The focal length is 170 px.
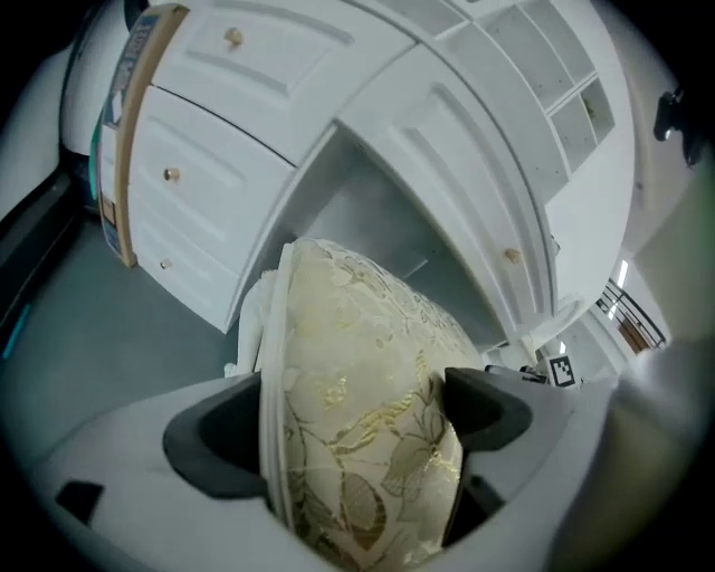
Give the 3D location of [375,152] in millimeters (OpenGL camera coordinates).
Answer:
(22, 156, -164)

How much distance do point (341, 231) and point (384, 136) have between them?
718 mm

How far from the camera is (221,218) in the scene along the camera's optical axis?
0.220m

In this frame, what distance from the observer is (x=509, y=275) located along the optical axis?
0.796ft

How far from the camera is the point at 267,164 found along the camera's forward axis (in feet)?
0.574

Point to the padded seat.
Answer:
(359,425)

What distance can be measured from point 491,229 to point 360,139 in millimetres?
215

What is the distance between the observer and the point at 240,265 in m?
0.275

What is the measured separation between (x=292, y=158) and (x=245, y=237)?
5.76 inches

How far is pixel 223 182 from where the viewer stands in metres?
0.186

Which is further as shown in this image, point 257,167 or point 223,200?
point 223,200

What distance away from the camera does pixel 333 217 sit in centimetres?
80.5

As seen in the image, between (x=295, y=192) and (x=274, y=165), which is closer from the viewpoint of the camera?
(x=274, y=165)

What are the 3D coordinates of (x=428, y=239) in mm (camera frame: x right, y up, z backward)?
(379, 254, -833)

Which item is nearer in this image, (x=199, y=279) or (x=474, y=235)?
(x=474, y=235)

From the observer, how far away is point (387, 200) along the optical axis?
0.734m

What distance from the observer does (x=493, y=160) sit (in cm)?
14.7

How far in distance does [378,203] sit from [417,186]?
630 millimetres
